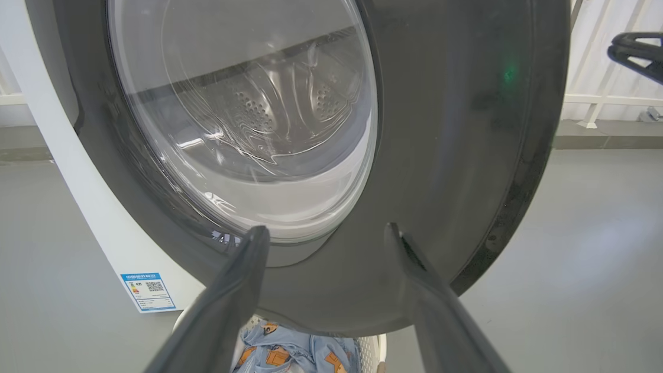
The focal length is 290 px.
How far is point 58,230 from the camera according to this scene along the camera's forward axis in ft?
2.626

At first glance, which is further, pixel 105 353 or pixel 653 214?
pixel 653 214

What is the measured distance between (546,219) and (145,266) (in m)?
1.061

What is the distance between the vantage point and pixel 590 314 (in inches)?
23.95

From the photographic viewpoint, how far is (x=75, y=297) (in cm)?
61.8

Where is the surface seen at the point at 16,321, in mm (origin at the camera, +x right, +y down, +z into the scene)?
(-624, 268, 560)

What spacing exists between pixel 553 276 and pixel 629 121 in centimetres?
141.5

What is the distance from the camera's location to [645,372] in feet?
1.652

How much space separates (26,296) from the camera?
613 millimetres

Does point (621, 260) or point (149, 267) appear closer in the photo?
point (149, 267)

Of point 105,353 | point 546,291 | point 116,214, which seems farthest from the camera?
point 546,291

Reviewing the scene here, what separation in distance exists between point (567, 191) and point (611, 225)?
19.4cm

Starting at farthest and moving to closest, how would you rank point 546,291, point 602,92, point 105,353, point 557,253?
point 602,92 → point 557,253 → point 546,291 → point 105,353

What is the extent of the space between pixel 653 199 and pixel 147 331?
1.583m

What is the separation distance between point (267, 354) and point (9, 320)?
0.559 metres

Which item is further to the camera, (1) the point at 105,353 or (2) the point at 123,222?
(1) the point at 105,353

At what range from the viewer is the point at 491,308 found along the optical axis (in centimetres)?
61.9

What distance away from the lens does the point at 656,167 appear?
47.23 inches

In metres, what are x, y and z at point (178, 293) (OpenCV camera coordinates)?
(-0.282, 0.198, 0.547)

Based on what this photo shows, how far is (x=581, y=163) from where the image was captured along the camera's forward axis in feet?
4.021

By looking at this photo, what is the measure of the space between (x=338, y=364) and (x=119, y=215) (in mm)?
400

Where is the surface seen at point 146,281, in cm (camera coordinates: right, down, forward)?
(-32.6, 16.8, 52.2)

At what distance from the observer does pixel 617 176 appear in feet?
3.719
